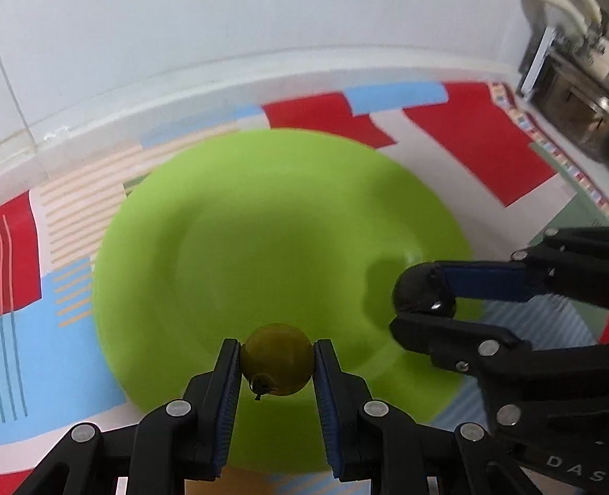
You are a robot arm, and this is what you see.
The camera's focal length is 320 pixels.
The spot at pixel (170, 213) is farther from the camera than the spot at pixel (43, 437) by 0.078 m.
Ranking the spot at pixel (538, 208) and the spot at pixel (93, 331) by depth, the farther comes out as the spot at pixel (538, 208).
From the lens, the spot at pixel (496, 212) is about 0.239 m away.
